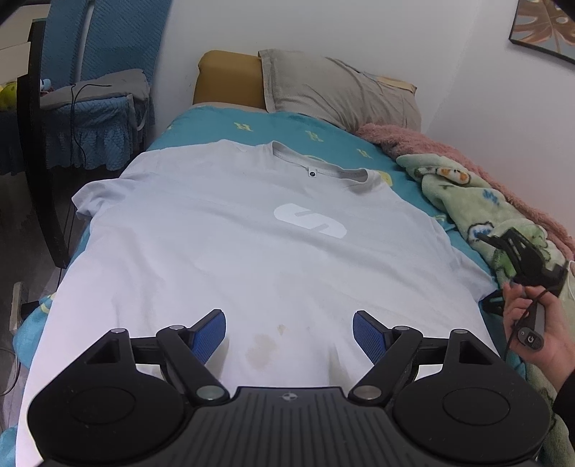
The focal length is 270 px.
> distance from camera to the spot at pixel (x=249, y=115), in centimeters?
about 69.6 cm
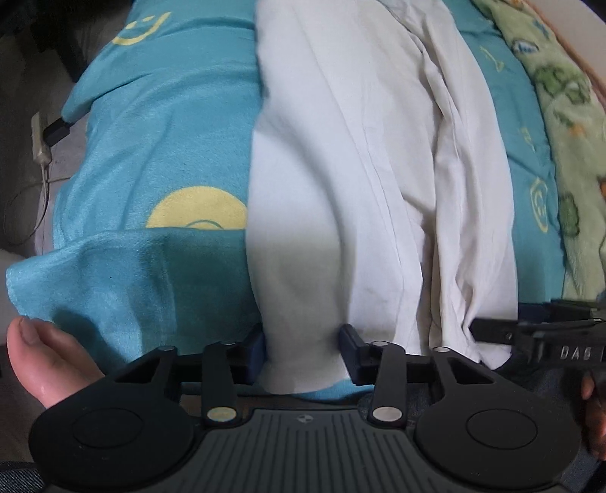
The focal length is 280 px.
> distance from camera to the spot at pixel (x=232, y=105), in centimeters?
about 17.3 cm
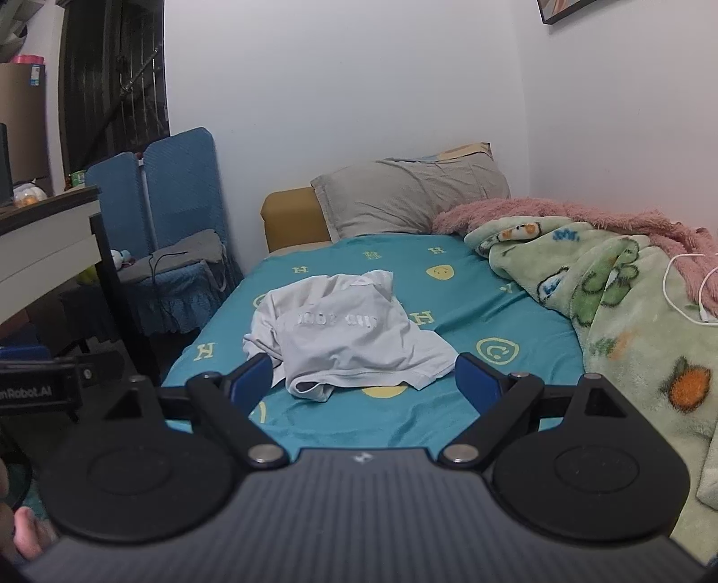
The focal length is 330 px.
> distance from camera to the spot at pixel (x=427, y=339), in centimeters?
about 45.5 cm
